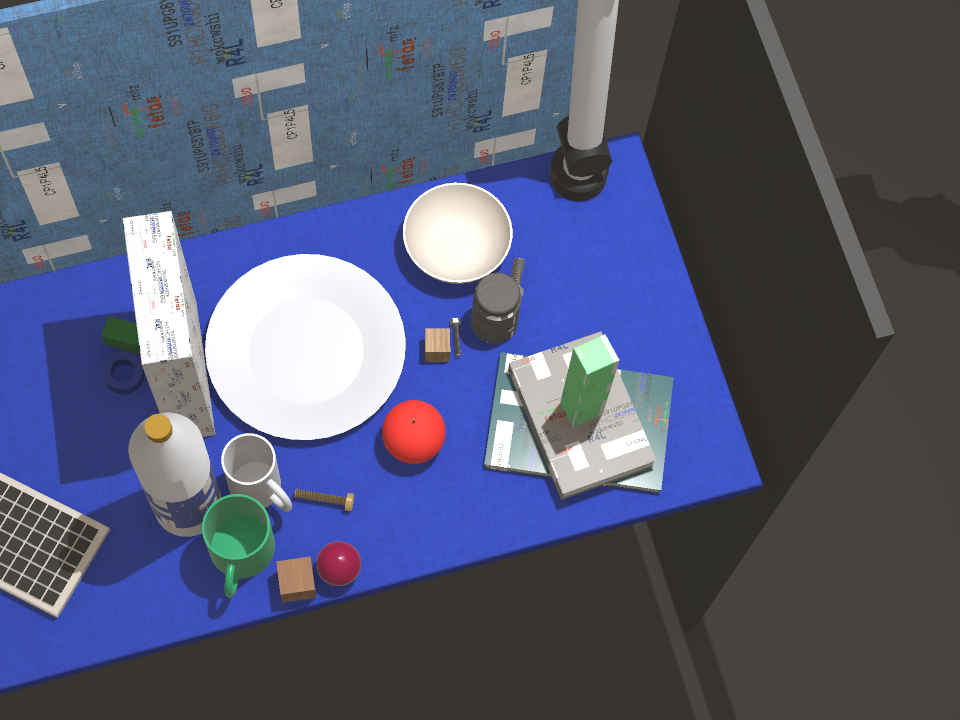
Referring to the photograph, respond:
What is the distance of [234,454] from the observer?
232.4 cm

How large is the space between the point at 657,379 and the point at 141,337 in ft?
2.304

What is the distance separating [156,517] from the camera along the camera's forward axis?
7.661 feet

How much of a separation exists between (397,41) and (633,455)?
2.427ft

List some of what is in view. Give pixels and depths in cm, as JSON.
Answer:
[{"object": "mug", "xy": [252, 467], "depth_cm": 238.1}, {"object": "box", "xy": [589, 380], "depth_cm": 221.9}]

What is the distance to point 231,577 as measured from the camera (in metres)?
2.250

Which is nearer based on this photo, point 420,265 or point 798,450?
point 798,450

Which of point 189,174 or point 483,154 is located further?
point 483,154

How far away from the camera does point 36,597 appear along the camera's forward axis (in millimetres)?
2297

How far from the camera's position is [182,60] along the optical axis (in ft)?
8.393

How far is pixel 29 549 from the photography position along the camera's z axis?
231.7 centimetres

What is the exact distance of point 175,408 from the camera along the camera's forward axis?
228.0 cm

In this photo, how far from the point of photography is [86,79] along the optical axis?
8.313 feet

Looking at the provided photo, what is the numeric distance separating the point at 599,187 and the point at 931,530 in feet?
3.776

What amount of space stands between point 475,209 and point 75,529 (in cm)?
68.8

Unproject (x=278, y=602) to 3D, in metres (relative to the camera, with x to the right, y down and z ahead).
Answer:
(-0.257, 0.309, 2.323)

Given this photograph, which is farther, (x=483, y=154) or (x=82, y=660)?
(x=483, y=154)

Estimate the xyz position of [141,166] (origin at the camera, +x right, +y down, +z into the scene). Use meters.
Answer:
(-0.520, -0.298, 2.804)
